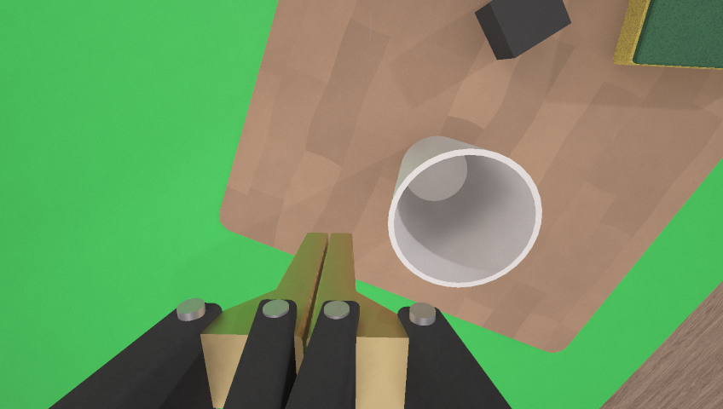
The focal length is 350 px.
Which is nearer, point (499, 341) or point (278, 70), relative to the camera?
point (278, 70)

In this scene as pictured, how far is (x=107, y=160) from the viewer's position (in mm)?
288

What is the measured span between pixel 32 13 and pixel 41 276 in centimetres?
23.4

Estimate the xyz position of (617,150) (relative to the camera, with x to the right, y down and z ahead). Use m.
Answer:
(0.193, -0.041, 0.262)

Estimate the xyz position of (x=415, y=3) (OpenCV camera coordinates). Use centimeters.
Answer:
(3.6, -13.5, 23.5)

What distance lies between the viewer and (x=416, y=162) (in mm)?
185

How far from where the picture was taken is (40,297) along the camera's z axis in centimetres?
34.3

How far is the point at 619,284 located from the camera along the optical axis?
0.998 feet

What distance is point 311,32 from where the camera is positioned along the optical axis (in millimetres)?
244

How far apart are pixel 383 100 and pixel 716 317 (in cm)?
145.3

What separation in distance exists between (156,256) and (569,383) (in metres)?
0.416

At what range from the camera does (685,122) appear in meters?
0.253

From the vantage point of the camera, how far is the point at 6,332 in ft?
1.188

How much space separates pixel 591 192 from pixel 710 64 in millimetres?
103

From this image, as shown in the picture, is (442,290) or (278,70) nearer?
(278,70)

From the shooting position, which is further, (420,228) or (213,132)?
(213,132)

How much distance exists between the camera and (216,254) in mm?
315

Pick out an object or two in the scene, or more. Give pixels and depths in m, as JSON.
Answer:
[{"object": "cup", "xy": [462, 213], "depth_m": 0.250}, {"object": "cube", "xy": [520, 24], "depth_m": 0.205}]
